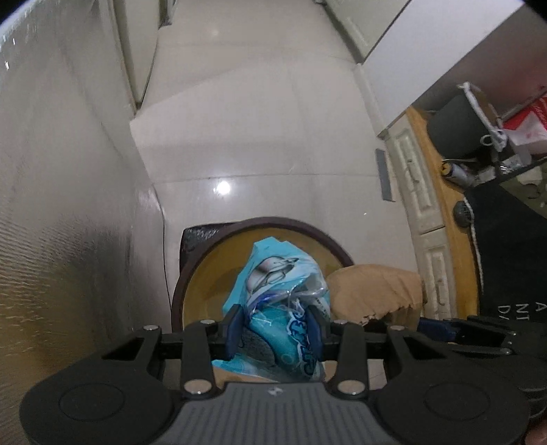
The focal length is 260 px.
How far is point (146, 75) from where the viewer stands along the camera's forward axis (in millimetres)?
868

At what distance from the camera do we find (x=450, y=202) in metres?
0.785

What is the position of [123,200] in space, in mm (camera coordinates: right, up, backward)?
(-264, 45, -404)

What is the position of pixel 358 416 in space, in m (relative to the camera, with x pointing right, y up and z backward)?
(0.019, -0.043, -0.044)

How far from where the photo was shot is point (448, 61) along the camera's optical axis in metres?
0.643

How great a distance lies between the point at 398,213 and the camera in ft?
3.345

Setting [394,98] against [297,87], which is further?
[297,87]

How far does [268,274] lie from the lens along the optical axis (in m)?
0.143

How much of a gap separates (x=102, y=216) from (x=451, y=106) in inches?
41.67

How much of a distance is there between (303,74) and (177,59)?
0.610m

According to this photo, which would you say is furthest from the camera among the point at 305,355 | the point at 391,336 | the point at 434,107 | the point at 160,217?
the point at 434,107

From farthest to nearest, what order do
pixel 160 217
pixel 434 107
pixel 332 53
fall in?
pixel 332 53 → pixel 434 107 → pixel 160 217

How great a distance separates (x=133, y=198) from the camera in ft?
1.537

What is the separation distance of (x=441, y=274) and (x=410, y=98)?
717 millimetres

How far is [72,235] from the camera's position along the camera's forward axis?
21.5 centimetres

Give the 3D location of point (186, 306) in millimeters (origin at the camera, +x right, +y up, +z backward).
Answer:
(-103, -98, -285)

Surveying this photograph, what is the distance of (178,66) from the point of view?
987 mm

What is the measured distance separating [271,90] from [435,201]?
2.668 feet

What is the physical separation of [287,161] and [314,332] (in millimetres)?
894

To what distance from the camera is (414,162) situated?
36.52 inches

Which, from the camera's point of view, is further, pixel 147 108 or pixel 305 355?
pixel 147 108

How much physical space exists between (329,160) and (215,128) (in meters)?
0.462

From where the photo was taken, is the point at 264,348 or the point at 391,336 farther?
the point at 264,348
